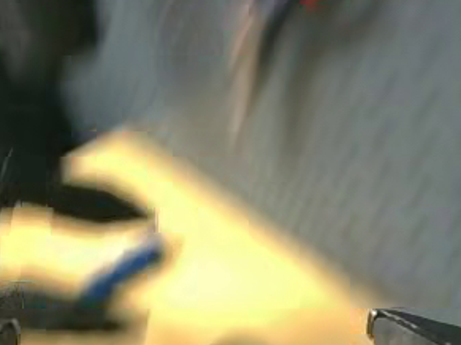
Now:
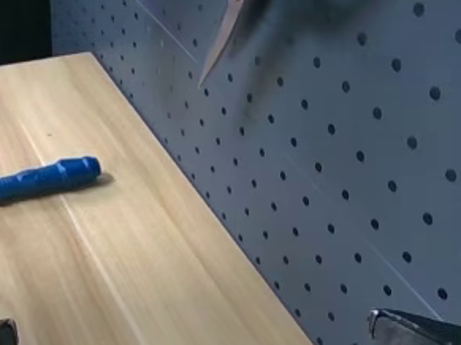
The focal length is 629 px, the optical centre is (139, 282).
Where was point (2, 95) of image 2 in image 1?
hidden
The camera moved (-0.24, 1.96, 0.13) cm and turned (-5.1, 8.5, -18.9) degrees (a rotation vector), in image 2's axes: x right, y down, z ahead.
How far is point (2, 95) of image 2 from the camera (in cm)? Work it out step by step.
Match in image 1: hidden, so can't triangulate
Depth by eye ≈ 55.8 cm
